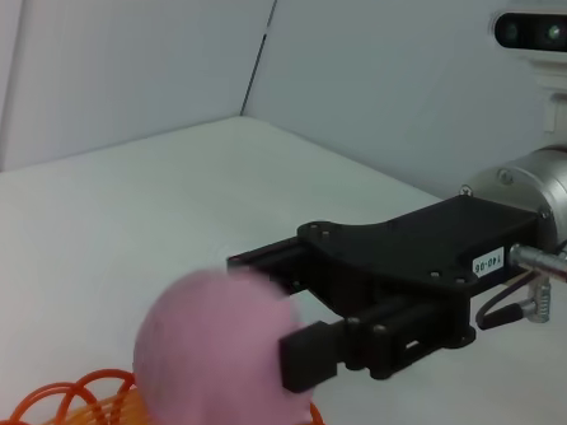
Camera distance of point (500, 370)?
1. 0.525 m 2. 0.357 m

1

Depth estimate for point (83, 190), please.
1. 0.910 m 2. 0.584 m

2

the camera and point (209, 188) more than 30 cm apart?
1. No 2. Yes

2

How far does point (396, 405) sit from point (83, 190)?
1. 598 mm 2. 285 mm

2

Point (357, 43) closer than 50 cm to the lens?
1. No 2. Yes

1

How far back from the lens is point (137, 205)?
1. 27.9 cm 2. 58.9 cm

2

